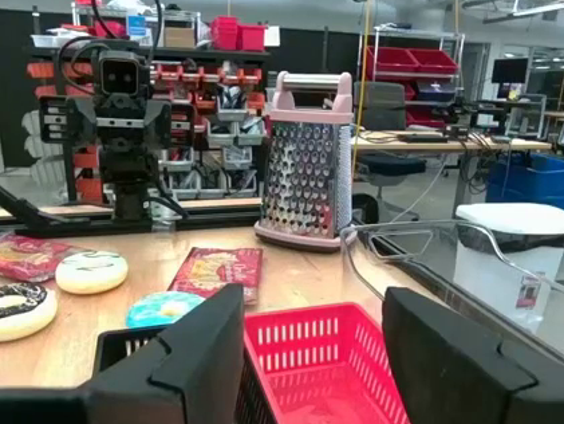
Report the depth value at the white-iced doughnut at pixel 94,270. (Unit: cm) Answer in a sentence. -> That's 51.5 cm.
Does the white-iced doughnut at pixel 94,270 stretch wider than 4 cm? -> Yes
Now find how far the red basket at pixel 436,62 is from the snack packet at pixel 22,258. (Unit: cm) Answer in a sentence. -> It comes to 488.2 cm.
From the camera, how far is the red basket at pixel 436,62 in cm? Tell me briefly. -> Somewhere near 459.0 cm.
